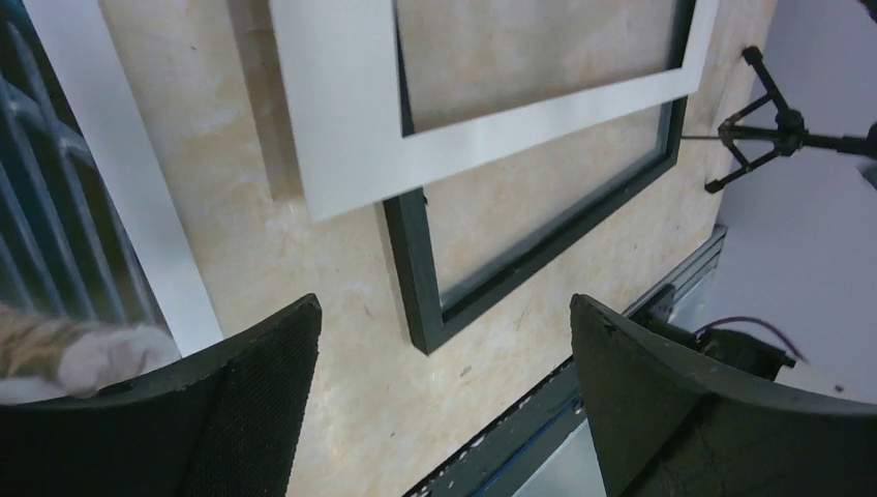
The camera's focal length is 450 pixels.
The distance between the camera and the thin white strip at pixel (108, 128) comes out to 136 mm.
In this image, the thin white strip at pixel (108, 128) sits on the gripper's left.
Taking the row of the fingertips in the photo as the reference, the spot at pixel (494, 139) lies above it.
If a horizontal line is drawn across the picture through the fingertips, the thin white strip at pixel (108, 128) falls above it.
